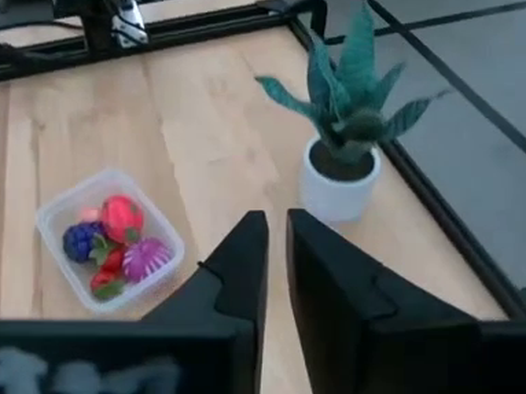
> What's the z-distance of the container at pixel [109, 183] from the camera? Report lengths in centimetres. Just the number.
56.7
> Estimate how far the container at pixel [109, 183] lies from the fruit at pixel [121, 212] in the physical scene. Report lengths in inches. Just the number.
2.5
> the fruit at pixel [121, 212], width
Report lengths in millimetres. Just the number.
47
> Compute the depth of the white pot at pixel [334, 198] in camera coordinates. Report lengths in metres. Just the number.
0.538
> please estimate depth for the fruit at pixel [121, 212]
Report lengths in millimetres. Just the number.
519
